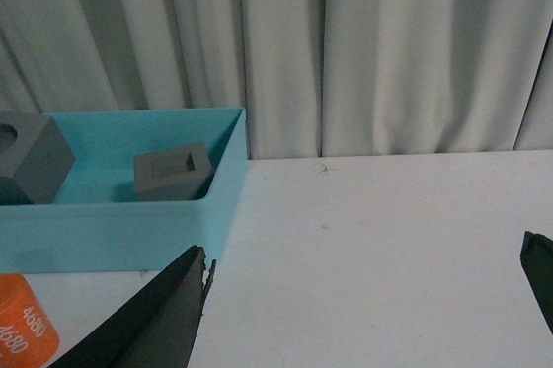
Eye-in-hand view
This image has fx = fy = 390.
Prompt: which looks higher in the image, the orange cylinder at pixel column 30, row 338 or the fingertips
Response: the fingertips

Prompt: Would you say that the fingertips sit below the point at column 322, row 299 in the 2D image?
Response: no

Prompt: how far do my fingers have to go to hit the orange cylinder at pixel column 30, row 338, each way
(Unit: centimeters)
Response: left by 25.5, down by 23.1, forward by 13.7

